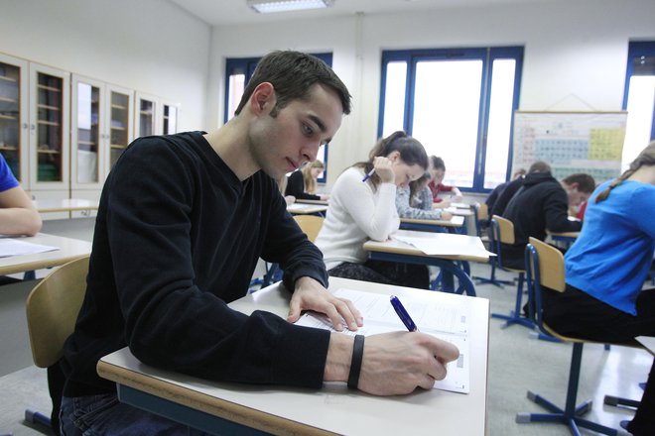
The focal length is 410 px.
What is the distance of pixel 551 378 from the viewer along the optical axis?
7.41ft

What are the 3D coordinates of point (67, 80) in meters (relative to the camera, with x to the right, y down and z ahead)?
(-2.81, -1.49, 4.48)

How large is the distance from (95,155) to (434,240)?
4363 millimetres

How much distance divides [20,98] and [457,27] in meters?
5.34

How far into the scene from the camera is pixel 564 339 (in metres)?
1.69

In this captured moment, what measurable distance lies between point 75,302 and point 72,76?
455cm

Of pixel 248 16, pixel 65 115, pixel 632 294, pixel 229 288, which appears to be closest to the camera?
pixel 229 288

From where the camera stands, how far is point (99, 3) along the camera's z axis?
5.05m

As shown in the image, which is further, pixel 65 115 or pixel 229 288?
pixel 65 115

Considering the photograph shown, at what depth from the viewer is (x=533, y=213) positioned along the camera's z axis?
10.9ft

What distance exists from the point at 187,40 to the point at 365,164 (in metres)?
5.64

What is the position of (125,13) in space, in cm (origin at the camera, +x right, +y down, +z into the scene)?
(-263, -267, 539)

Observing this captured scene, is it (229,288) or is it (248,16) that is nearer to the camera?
(229,288)

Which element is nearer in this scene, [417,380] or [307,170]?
[417,380]

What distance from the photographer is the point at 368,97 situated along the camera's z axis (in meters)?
6.36

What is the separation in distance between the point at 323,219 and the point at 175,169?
164 cm

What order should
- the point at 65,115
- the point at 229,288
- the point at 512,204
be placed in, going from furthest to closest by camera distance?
the point at 65,115 → the point at 512,204 → the point at 229,288

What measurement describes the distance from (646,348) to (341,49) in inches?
239

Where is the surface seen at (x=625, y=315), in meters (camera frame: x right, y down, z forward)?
(1.18, 0.39, 1.64)

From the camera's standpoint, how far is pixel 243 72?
23.6 ft

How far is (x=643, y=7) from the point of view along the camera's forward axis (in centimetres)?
518

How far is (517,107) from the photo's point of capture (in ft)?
19.1

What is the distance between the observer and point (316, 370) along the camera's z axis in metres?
0.58
